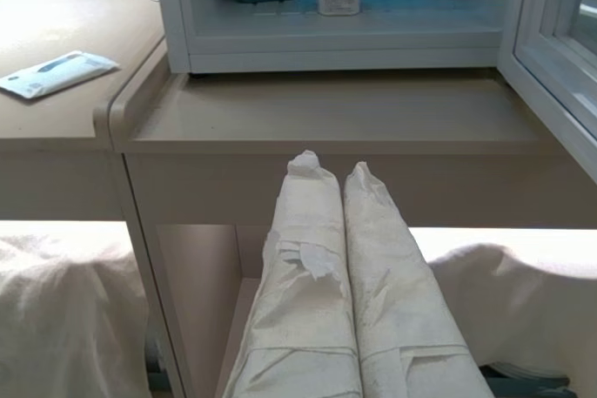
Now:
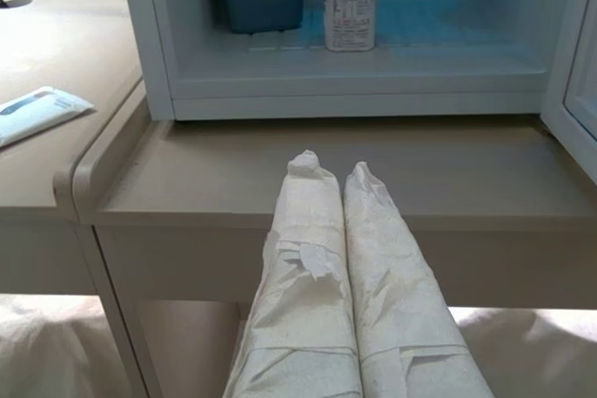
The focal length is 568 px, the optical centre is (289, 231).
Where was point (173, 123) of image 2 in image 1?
[189, 76]
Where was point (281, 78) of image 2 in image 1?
[281, 36]
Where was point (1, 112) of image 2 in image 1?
[39, 70]
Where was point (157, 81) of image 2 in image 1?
[177, 39]
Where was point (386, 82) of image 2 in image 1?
[369, 39]
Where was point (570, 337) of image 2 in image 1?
[532, 270]
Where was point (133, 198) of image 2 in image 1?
[159, 131]
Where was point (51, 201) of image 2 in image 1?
[91, 132]
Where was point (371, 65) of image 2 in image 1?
[356, 26]
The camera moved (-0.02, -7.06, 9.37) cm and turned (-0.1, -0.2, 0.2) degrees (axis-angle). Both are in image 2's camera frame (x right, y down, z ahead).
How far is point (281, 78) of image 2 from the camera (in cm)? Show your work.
In image 1: (281, 36)
Lens distortion: small
Without the rotation = (281, 36) rotated by (0.1, 0.2, -0.2) degrees = (282, 35)
Parallax in y = 35 - 78 = -43 px
Pixels from centre = 35 - 231 = -196 px
Depth = (focal length · move down - pixels from centre · move ahead) / parallax = (568 · (-7.06) - (-196) · 9.37) / (-43) = (-4010.08 - (-1836.52)) / (-43) = -2173.56 / (-43) = 50.5 cm
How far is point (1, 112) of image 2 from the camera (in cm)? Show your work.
In image 1: (39, 70)
Lens distortion: small
Without the rotation = (39, 70) rotated by (0.1, 0.2, -0.2) degrees = (41, 70)
Parallax in y = 70 - 112 = -42 px
Pixels from centre = 70 - 231 = -161 px
Depth = (focal length · move down - pixels from centre · move ahead) / parallax = (568 · (-7.06) - (-161) · 9.37) / (-42) = (-4010.08 - (-1508.57)) / (-42) = -2501.51 / (-42) = 59.6 cm
